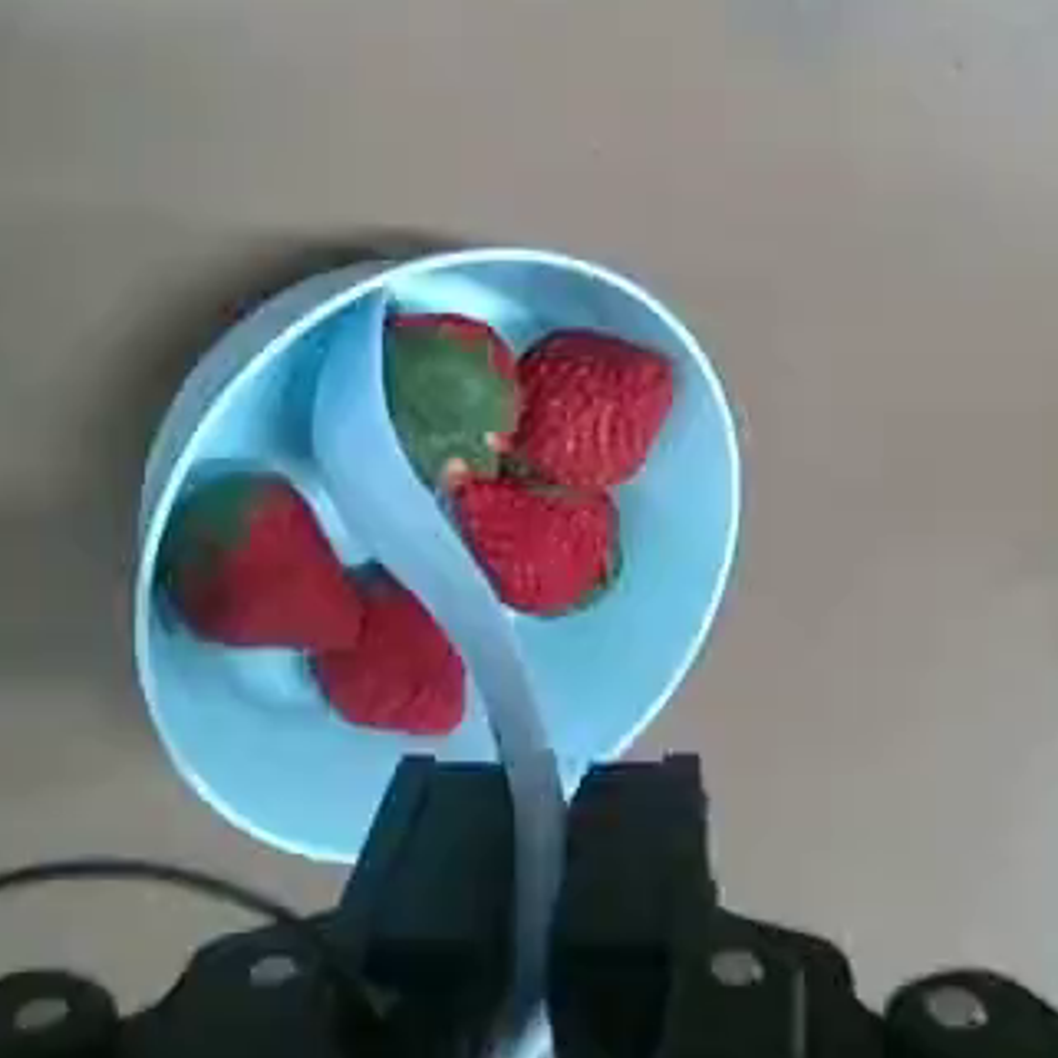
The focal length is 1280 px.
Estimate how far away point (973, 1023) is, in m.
0.10
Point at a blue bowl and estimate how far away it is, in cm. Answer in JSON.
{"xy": [248, 733], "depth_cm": 24.0}
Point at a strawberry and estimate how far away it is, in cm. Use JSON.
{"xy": [601, 390], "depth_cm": 24.6}
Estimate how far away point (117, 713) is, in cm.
25.8
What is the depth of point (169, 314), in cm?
23.3
